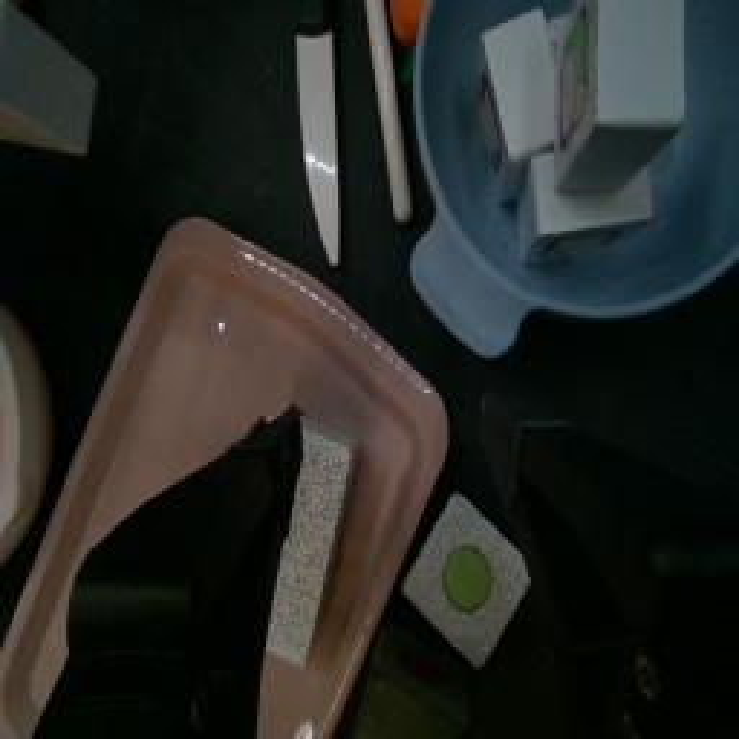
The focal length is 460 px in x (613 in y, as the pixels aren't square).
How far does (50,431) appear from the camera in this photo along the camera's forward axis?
23.9 centimetres

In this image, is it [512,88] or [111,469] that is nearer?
[512,88]

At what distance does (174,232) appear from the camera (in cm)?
23.0

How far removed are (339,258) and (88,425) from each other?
144 millimetres

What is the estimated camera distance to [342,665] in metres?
0.205

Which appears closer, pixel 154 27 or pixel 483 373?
pixel 483 373

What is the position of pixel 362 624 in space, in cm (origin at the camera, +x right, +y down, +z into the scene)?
(-0.3, 8.5, 20.1)

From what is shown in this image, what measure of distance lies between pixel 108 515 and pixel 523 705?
217 mm

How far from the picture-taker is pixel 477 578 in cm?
19.5

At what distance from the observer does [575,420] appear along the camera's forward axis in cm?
19.6

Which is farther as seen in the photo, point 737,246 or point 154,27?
point 154,27

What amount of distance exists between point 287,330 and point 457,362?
3.28 inches

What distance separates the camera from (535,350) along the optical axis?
20.2cm

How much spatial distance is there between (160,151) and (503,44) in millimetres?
184

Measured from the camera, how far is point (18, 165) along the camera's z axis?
265 millimetres

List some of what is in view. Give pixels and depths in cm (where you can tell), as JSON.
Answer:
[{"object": "pink tray", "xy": [174, 405], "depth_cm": 23.5}, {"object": "wooden stick", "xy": [385, 116], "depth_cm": 21.5}, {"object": "grey sponge", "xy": [318, 535], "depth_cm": 19.1}, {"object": "blue bowl", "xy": [483, 238]}, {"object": "white knife", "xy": [313, 140], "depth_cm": 22.5}]

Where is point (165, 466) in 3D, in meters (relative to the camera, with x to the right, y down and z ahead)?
(-0.105, 0.037, 0.234)

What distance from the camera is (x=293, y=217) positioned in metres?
0.229
